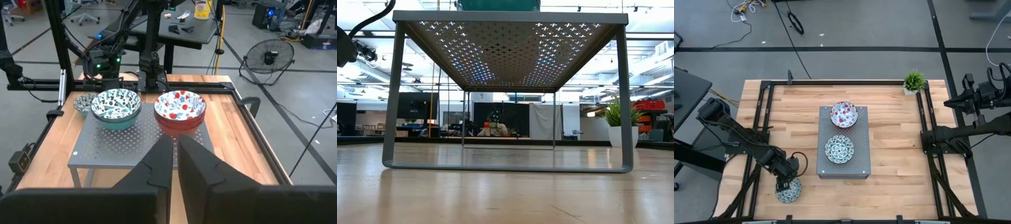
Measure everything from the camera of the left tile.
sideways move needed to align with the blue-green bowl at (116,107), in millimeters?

left 103 mm

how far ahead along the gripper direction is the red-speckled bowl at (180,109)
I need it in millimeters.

367 mm

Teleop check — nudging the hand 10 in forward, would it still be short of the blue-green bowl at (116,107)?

yes

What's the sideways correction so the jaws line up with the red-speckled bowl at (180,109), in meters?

right 0.050 m

